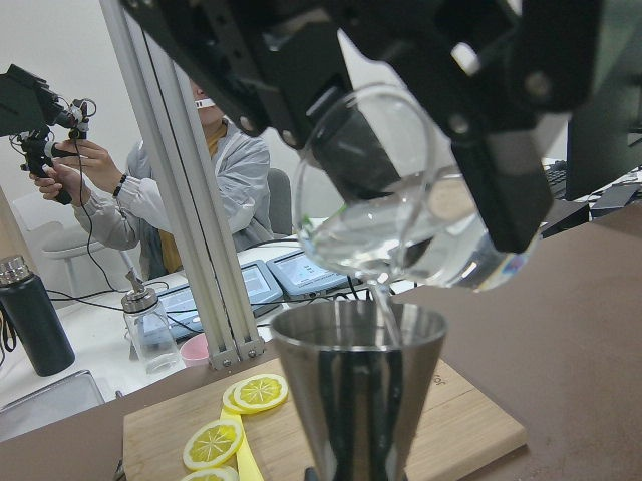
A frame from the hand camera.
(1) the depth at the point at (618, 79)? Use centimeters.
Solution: Approximately 80.8 cm.
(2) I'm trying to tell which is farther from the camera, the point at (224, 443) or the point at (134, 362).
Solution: The point at (134, 362) is the more distant one.
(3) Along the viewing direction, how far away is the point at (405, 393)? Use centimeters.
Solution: Roughly 10.9 cm from the viewpoint.
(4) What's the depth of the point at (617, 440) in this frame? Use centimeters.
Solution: 37.9 cm from the camera.
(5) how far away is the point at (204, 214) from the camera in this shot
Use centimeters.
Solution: About 52.4 cm from the camera.
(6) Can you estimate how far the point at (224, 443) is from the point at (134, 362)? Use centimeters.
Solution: 49.7 cm
